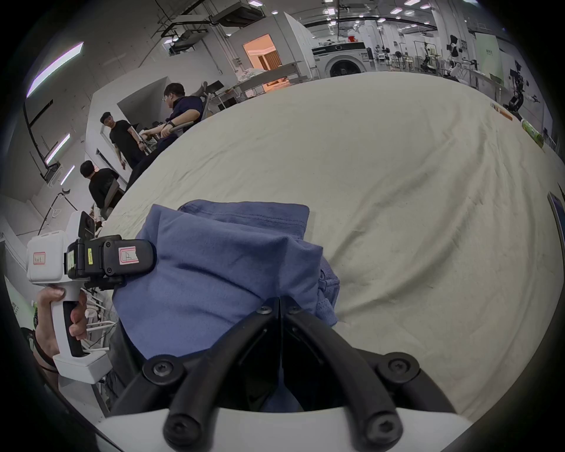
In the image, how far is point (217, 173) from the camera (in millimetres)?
260

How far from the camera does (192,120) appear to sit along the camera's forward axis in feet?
3.576

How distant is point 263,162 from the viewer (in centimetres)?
22.3

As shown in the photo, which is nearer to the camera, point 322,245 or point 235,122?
point 322,245

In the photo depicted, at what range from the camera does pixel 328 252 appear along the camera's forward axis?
115mm

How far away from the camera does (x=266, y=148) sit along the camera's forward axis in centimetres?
24.8

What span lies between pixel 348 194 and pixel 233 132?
382mm

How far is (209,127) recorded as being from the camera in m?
0.629

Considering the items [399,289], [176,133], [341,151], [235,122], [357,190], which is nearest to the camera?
[399,289]

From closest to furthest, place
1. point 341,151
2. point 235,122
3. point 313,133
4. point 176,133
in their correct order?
point 341,151
point 313,133
point 235,122
point 176,133

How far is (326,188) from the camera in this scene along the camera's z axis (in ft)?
0.501

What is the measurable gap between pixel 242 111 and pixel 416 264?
0.733 meters

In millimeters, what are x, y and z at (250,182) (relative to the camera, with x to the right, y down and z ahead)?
(-41, -56, 205)

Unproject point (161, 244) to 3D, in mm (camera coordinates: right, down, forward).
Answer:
(-131, 19, 149)

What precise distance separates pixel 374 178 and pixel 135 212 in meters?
0.568

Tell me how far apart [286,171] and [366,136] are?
118mm

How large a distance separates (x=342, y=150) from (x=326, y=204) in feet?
0.290

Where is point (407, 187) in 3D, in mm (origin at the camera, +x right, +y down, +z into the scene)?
(111, -35, 119)

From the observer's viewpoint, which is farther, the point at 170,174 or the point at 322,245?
the point at 170,174

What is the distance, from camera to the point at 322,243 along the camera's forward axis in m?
0.124

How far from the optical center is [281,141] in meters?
0.245

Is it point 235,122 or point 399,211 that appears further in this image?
point 235,122

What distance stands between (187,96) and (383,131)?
1.839m
